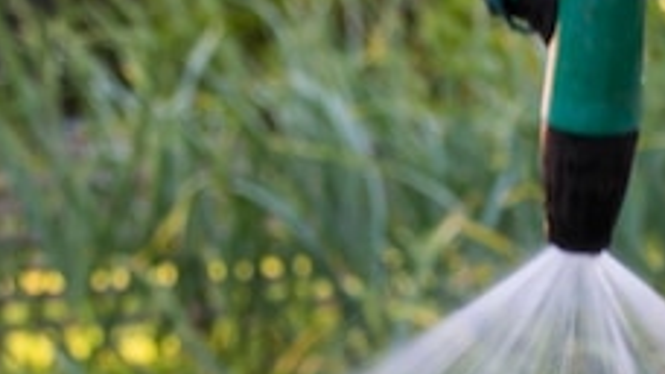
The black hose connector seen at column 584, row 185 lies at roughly 1.23 m from the camera.
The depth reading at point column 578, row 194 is 1.23 m.
